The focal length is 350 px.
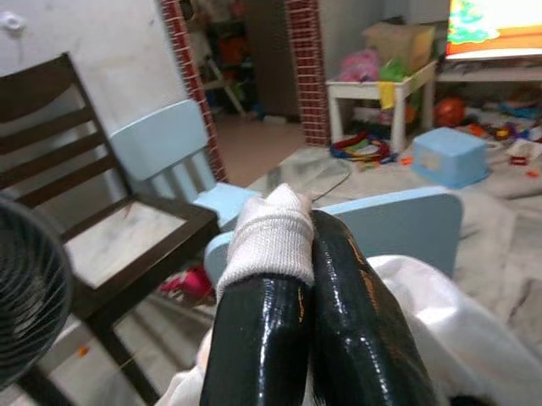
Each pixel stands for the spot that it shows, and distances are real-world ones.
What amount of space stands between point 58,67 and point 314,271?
3.801ft

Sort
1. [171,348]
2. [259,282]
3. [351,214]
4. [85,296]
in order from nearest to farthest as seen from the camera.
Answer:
[259,282] < [351,214] < [85,296] < [171,348]

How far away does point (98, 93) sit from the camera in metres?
1.087

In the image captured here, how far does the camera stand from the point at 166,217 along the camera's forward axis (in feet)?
3.207

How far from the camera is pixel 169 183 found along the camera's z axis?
1282mm

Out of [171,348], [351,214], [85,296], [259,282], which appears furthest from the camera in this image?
[171,348]

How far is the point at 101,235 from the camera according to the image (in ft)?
3.138

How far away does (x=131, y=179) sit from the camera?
1191mm

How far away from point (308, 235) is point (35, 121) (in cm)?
114.5

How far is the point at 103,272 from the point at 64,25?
2.403 ft

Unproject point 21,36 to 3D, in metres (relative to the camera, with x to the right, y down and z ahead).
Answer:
(-0.684, -0.458, 0.917)

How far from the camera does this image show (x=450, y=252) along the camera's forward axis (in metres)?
0.525

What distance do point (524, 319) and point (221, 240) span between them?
1003mm

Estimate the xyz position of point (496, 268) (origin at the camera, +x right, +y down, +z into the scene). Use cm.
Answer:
(76.9, 22.0, 115.9)

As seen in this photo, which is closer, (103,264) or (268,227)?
(268,227)

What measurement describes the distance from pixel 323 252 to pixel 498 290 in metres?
1.272

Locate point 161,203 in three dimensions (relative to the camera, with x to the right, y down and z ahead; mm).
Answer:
(-344, -3, 1049)

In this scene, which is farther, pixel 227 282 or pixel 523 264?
pixel 523 264

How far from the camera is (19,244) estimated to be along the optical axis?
0.401m

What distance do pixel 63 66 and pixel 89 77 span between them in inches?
3.71

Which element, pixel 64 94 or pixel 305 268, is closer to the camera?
pixel 305 268

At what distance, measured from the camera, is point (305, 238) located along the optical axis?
7.2 cm

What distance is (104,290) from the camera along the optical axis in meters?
0.767
